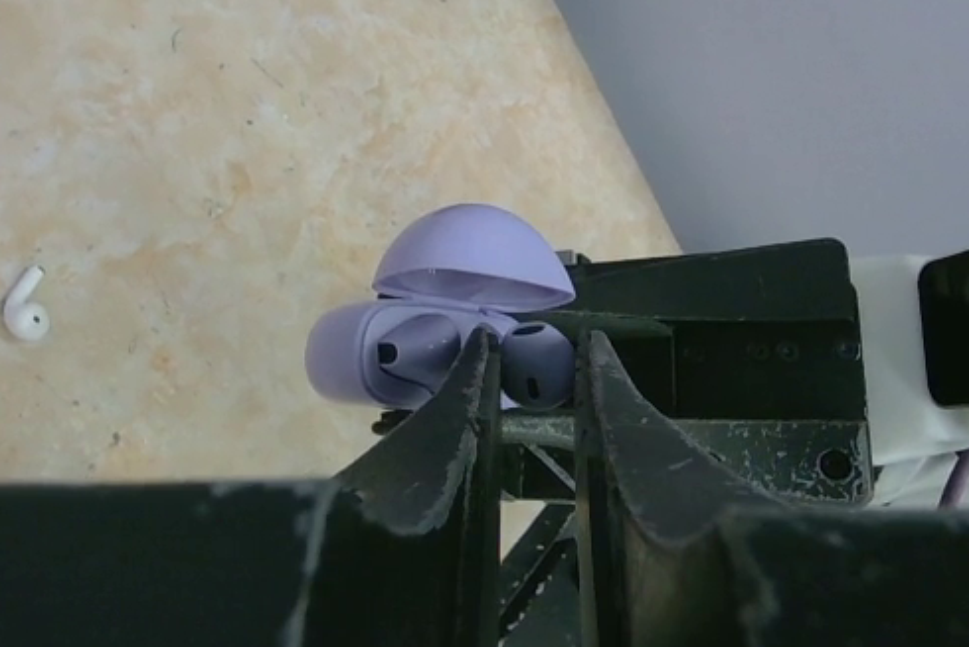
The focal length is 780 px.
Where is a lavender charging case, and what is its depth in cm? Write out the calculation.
Pixel: (469, 264)
Endpoints: (312, 386), (535, 231)
Apparent span = √((535 - 312)² + (386 - 231)²) = 272 px
Actual span ≈ 5.3 cm
Depth = focal length · actual span / apparent span = 780 · 5.3 / 272 = 15.2 cm
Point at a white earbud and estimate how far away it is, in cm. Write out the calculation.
Pixel: (24, 317)
Endpoints: (21, 275), (27, 342)
Apparent span = √((27 - 21)² + (342 - 275)²) = 67 px
Actual span ≈ 2.9 cm
Depth = focal length · actual span / apparent span = 780 · 2.9 / 67 = 33.8 cm
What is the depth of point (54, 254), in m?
0.342
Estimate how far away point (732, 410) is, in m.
0.214
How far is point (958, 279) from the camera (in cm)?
20.6
